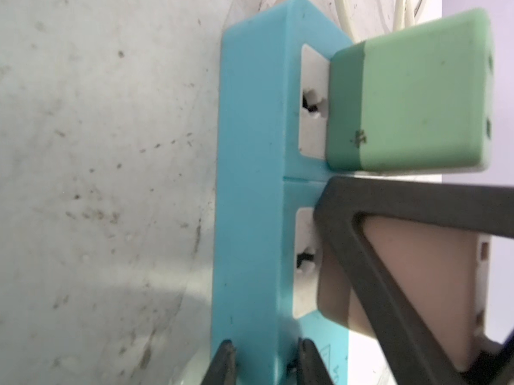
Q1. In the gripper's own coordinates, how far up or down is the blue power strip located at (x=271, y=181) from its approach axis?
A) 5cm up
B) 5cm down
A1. A

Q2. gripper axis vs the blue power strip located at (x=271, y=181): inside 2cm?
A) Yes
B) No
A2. B

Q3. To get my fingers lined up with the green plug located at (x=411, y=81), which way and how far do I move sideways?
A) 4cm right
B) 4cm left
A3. A

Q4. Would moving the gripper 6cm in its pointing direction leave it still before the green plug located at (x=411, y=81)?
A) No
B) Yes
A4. A

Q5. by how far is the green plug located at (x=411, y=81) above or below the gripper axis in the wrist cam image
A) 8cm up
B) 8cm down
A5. A

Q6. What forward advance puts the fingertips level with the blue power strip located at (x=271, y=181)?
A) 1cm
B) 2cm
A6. B

